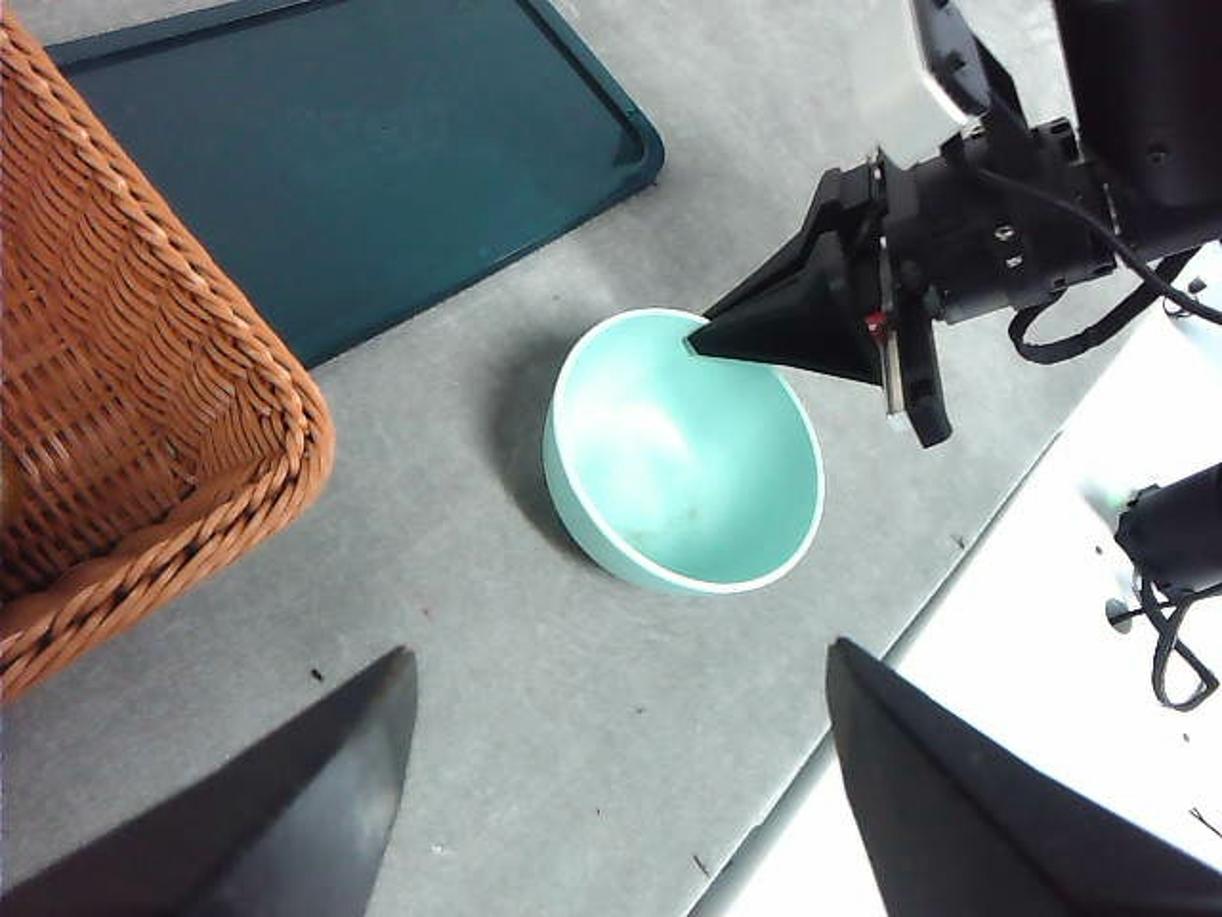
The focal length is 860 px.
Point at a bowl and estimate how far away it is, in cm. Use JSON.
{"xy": [684, 449], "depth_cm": 39.2}
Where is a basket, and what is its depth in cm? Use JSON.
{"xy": [115, 381], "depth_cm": 29.8}
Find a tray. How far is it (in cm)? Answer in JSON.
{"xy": [344, 155], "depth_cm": 38.2}
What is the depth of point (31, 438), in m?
0.282
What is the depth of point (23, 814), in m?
0.251
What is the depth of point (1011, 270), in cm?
28.9
